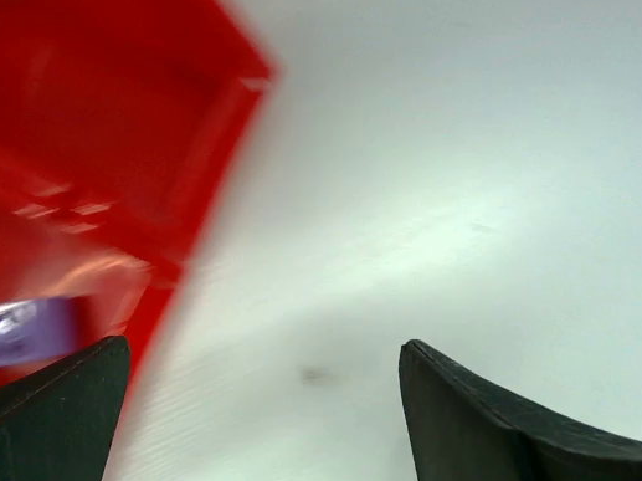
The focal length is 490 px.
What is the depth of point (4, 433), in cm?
8.3
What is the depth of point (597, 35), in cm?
31.5
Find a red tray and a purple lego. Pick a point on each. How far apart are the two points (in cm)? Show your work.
Red tray: pixel (66, 123), depth: about 28.6 cm
Purple lego: pixel (19, 332), depth: about 25.1 cm
Offset in the image plane: about 12.2 cm
Depth offset = 28.6 - 25.1 = 3.5 cm
Total distance = sqrt(offset in the image plane^2 + depth offset^2) = sqrt(12.2^2 + 3.5^2) = 12.7 cm
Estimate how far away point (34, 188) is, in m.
0.211
